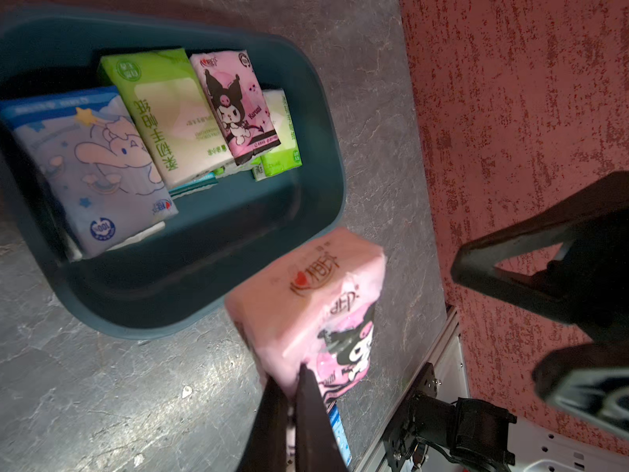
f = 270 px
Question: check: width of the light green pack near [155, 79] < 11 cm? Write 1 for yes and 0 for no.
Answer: 1

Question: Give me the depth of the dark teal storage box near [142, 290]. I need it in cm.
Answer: 19.5 cm

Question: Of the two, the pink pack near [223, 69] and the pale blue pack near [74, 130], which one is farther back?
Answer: the pink pack

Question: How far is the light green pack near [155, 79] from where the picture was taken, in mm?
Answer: 159 mm

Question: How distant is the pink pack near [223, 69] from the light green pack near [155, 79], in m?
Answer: 0.052 m

